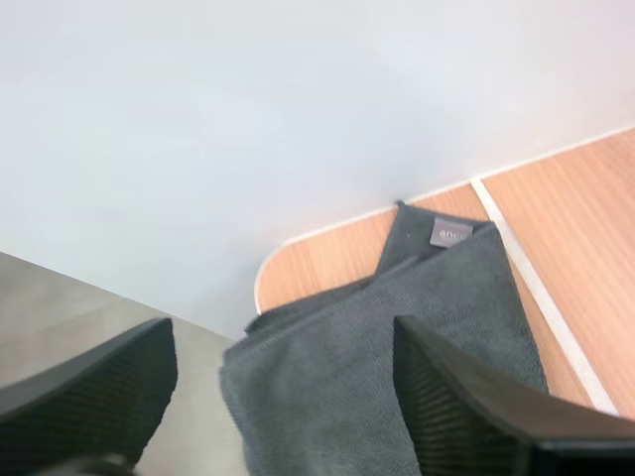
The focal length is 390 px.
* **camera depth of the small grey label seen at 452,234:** 35.6cm
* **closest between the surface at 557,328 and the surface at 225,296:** the surface at 557,328
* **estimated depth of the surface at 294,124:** 21.6cm
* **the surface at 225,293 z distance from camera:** 40.6cm
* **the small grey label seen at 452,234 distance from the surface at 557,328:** 11.2cm
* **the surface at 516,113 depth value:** 26.7cm
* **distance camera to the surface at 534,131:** 29.5cm
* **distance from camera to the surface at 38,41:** 14.1cm
